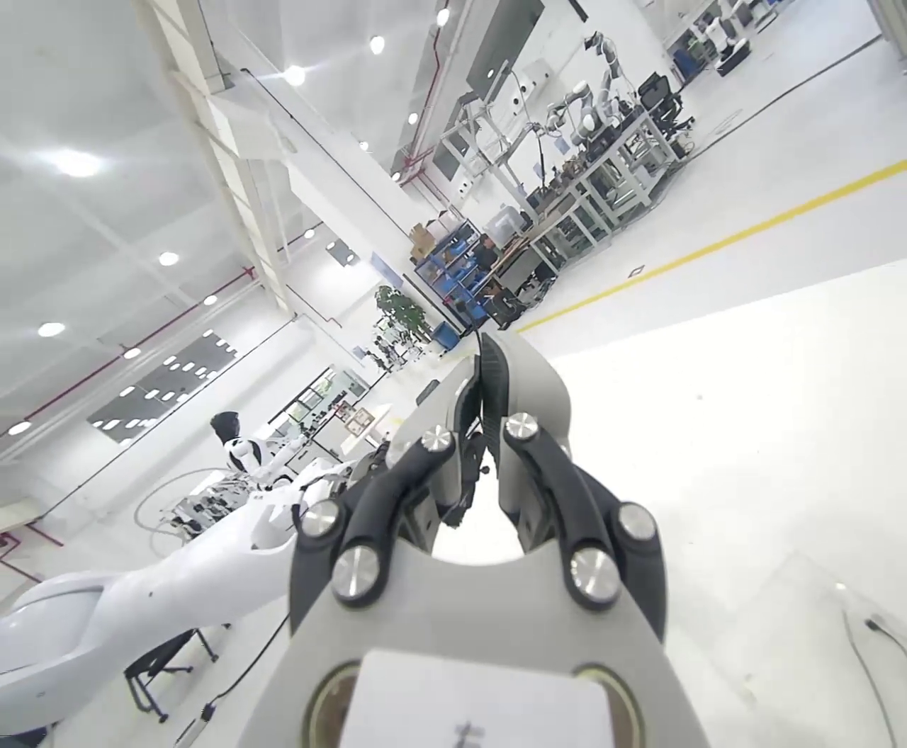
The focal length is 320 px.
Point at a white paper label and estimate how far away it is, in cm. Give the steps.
Location: (407, 700)
Opposite edges: (352, 698), (606, 698)
Size in the image = 606 - 352 = 254 px
Real size ~ 3.5 cm
Depth = focal length * real size / size in the image = 320 * 3.5 / 254 = 4.4 cm
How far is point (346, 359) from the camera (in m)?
6.625
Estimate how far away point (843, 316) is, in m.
0.344
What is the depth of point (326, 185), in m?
4.535
